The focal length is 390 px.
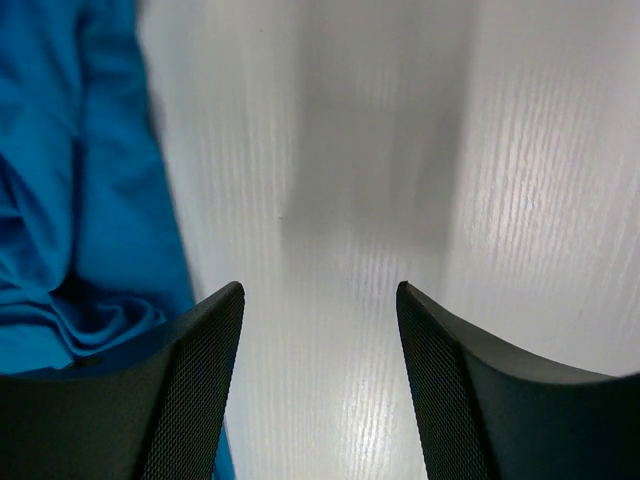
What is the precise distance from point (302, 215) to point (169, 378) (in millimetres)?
118

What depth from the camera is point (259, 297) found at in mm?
212

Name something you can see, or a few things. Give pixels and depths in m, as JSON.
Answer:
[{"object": "blue shirt", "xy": [81, 210], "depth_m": 0.192}]

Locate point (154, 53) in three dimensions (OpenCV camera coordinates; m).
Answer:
(-0.077, -0.086, 0.178)

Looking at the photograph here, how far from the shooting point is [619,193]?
6.00 inches

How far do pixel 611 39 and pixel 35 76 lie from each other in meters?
0.23

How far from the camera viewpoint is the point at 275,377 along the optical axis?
231 millimetres

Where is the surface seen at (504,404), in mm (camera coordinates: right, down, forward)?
(30, 27, 63)

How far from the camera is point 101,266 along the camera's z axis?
203 mm

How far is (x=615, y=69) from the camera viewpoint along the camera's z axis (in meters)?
0.14

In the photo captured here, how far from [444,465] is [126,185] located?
0.18 metres

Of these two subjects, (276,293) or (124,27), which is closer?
(124,27)

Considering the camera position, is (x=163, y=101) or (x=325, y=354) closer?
(x=163, y=101)

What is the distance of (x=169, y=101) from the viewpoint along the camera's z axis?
7.26 inches

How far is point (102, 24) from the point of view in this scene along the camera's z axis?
0.16m

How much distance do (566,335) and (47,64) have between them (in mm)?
258

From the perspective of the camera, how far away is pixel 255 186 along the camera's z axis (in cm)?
18.9

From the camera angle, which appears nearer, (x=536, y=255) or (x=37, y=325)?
(x=536, y=255)
